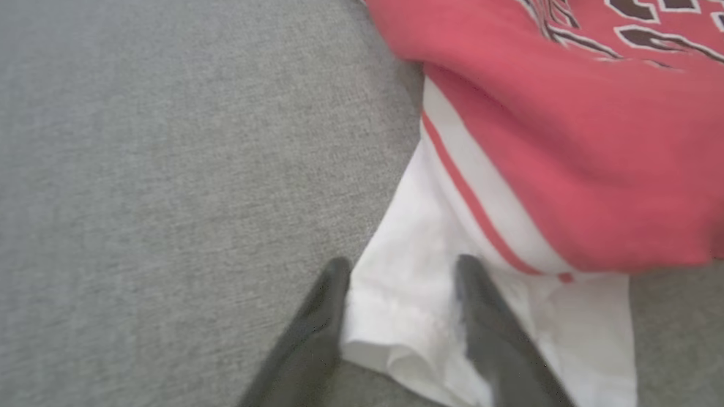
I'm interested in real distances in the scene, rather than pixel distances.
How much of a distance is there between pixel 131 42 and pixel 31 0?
82 mm

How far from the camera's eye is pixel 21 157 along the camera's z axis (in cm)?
12.5

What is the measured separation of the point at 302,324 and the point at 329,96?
0.288 ft

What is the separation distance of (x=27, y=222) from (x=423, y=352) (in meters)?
0.12

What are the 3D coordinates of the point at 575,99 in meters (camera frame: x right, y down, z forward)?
(0.044, -0.022, 0.071)

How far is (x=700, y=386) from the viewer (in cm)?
7.8

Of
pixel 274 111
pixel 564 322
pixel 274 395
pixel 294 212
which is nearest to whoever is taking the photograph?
pixel 274 395

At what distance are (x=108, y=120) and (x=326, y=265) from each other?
9.7cm

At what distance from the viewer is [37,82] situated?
0.15 meters

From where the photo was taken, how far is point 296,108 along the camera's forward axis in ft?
0.44

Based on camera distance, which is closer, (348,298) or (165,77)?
(348,298)

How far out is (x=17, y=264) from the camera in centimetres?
10.2

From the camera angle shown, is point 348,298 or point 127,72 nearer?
point 348,298

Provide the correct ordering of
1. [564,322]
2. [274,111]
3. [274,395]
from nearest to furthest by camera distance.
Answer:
[274,395], [564,322], [274,111]

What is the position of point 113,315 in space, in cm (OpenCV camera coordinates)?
(-6.3, 2.8, 9.3)

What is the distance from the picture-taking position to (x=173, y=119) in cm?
13.2

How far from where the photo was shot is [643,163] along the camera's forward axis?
0.07m

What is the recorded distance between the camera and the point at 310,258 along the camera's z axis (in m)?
0.10

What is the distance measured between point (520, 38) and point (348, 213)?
0.06 metres

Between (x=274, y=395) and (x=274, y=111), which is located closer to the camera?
(x=274, y=395)

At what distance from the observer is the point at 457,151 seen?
0.10 meters

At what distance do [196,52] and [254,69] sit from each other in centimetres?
2.8

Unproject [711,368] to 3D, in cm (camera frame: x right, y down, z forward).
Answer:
(9.5, 4.4, 8.0)
